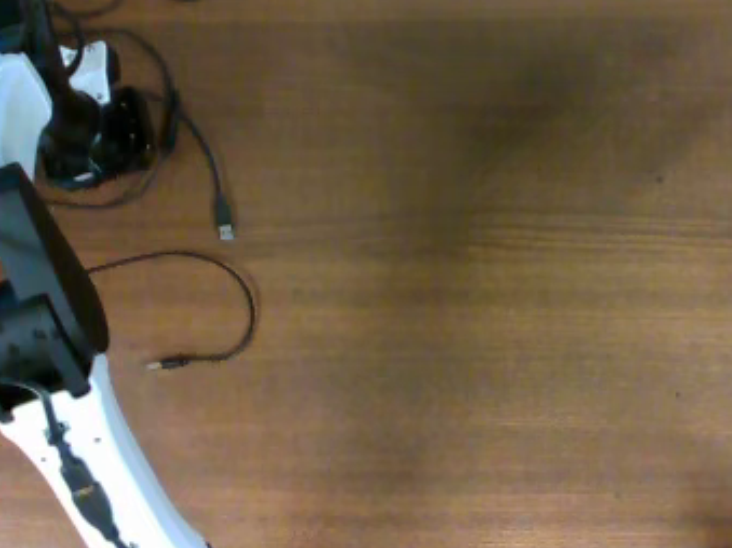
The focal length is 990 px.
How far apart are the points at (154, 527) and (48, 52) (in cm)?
36.0
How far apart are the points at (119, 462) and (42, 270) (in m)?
0.143
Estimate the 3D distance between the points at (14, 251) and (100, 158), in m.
0.340
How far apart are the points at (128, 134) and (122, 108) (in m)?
0.026
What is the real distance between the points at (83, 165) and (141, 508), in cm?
37.0
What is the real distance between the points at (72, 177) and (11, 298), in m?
0.347
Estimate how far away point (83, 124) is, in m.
0.835
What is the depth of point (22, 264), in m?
0.560
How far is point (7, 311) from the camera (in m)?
0.568
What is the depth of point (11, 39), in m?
0.721
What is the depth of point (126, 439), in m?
0.652
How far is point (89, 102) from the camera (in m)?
0.850
